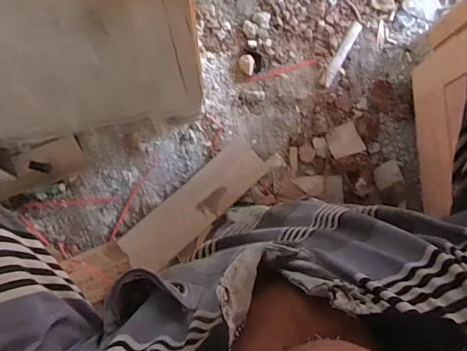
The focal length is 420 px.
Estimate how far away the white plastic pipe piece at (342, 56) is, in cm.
154.8
